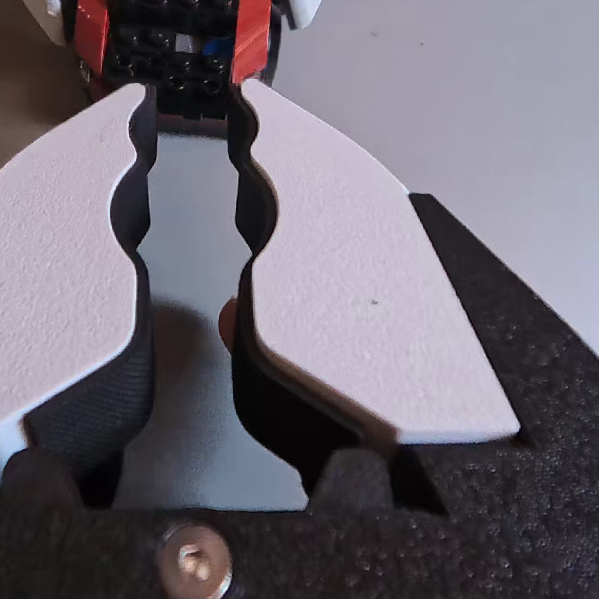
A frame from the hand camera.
Prompt: What is the distance between the camera and the point at x=369, y=419?
Response: approximately 72 millimetres

Prompt: What is the distance between the camera and the point at x=129, y=94?
Response: approximately 110 millimetres

Prompt: What is the distance between the camera and the point at x=217, y=178?
Response: approximately 169 millimetres

